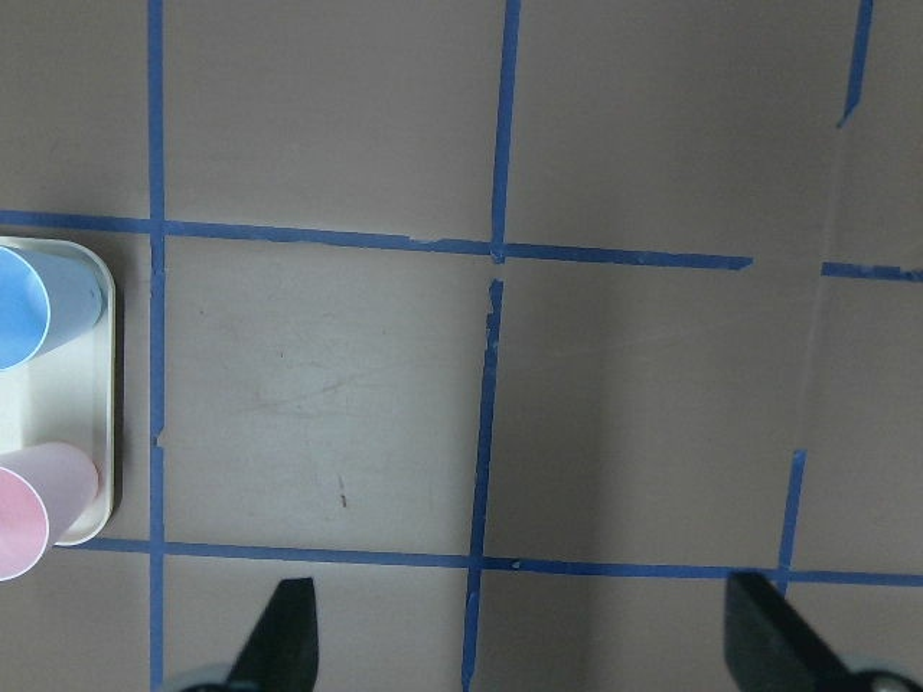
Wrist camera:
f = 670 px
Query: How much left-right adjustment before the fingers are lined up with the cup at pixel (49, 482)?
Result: 28.1 cm left
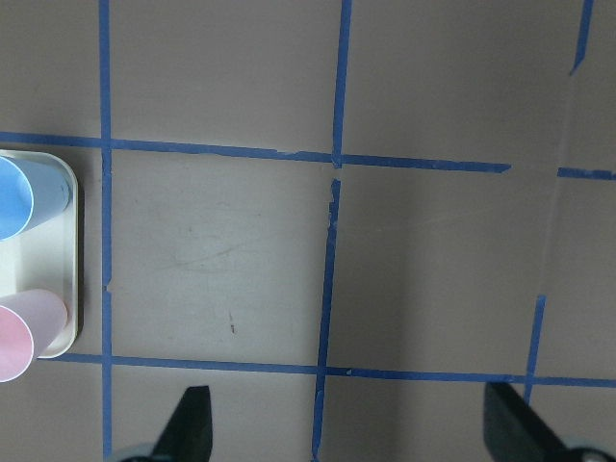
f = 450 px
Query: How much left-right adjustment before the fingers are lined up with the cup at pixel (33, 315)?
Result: 27.7 cm left
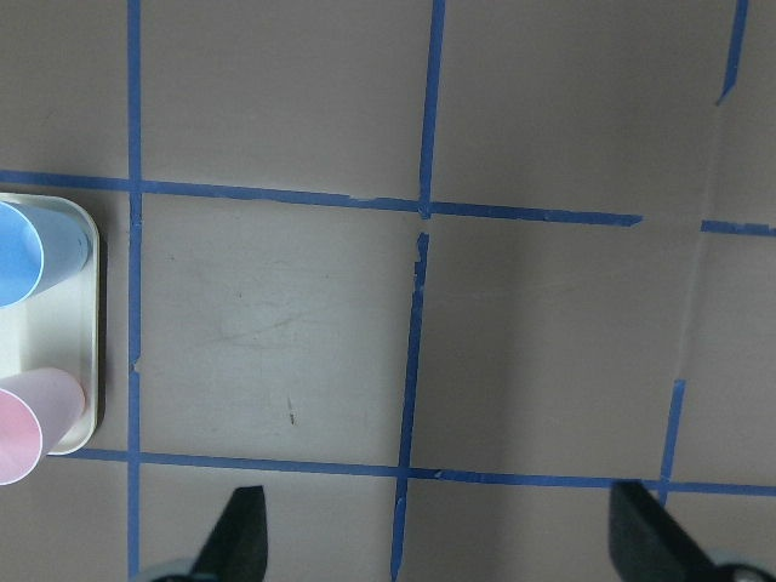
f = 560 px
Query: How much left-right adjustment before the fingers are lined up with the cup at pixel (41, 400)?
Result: 27.8 cm left
